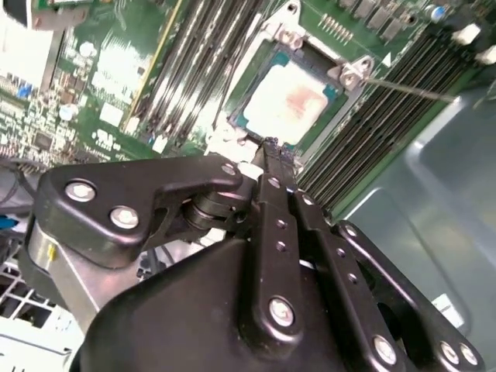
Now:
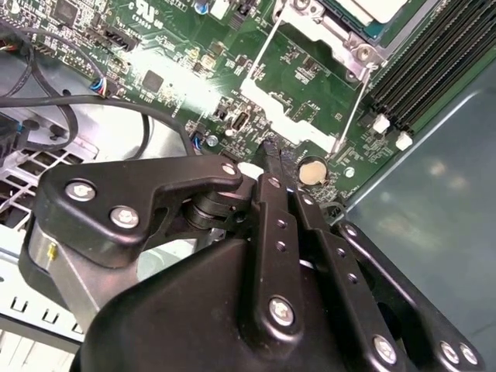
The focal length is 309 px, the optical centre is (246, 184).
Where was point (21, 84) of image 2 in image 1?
[11, 195]
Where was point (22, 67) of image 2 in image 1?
[12, 180]
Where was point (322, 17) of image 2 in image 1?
[244, 141]
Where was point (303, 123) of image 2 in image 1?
hidden
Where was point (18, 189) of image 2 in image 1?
[13, 280]
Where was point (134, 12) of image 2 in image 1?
[97, 139]
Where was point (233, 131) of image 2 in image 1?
hidden
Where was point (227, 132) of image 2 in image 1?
hidden
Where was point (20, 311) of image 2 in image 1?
out of view
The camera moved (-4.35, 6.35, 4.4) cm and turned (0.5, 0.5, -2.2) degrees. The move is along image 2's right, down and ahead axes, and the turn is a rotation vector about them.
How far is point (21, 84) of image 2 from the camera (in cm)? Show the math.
Same point in image 1: (11, 195)
Lens distortion: small
Without the rotation = (11, 195) rotated by (-0.5, -0.5, 2.2) degrees = (6, 189)
Parallax in y = 189 - 84 = 105 px
Pixels from centre = 189 - 184 = 5 px
Depth = (focal length * move down - pixels from centre * move ahead) / parallax = (309 * 6.35 - 5 * 4.4) / 105 = (1962.15 - 22) / 105 = 1940.15 / 105 = 18.5 cm
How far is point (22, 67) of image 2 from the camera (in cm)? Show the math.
Same point in image 1: (12, 180)
Lens distortion: small
Without the rotation = (12, 180) rotated by (-0.5, -0.5, 2.2) degrees = (8, 174)
Parallax in y = 174 - 67 = 107 px
Pixels from centre = 174 - 184 = -10 px
Depth = (focal length * move down - pixels from centre * move ahead) / parallax = (309 * 6.35 - (-10) * 4.4) / 107 = (1962.15 - (-44)) / 107 = 2006.15 / 107 = 18.7 cm
